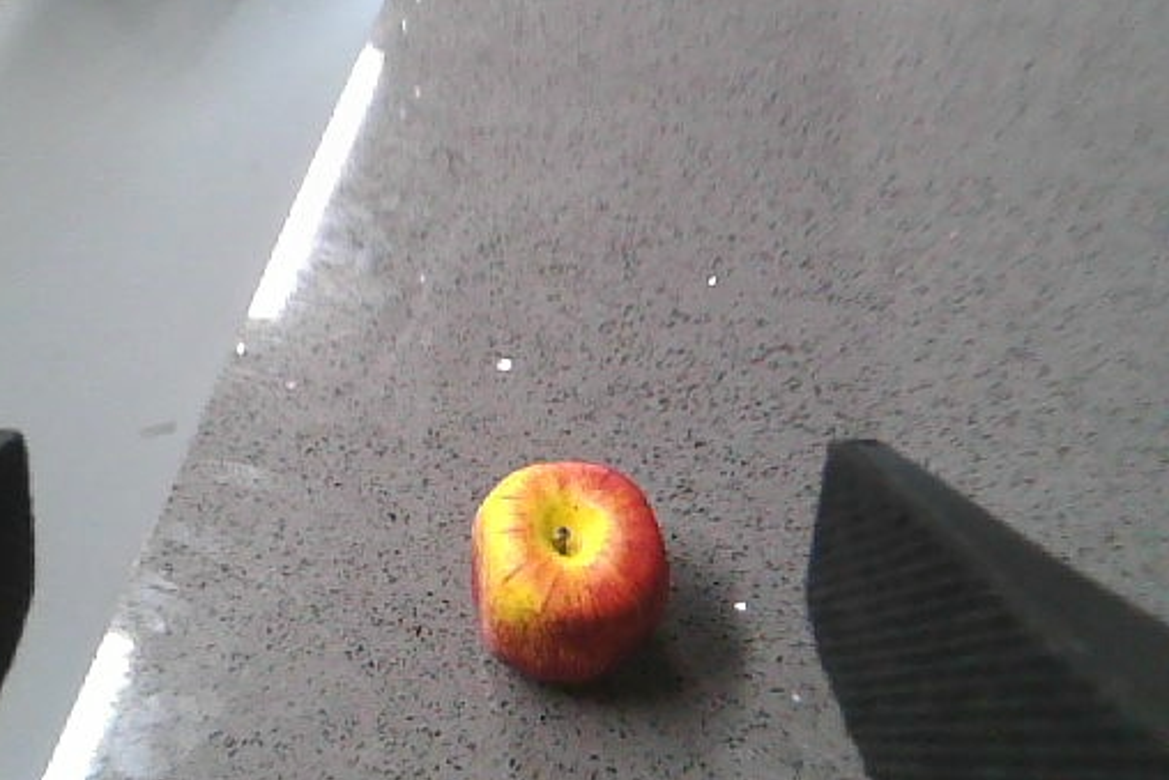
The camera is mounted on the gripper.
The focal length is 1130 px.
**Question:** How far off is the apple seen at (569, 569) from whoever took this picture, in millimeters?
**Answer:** Roughly 377 mm.

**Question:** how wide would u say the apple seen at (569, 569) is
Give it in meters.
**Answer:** Roughly 0.066 m.

